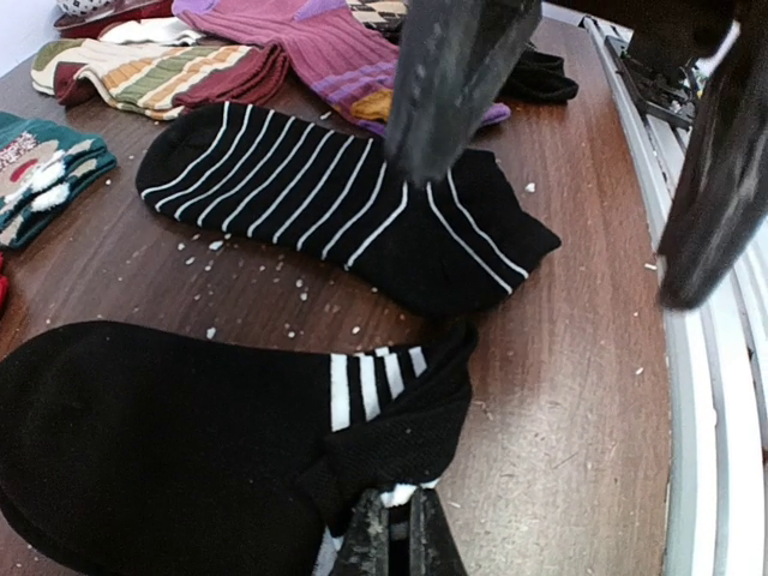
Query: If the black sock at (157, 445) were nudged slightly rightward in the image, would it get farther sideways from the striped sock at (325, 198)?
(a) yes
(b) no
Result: b
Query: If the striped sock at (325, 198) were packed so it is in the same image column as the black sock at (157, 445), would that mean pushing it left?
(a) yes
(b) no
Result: a
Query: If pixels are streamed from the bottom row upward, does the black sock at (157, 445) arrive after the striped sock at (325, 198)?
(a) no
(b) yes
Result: a
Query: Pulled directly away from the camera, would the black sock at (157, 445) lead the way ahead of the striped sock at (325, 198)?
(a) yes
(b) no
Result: b
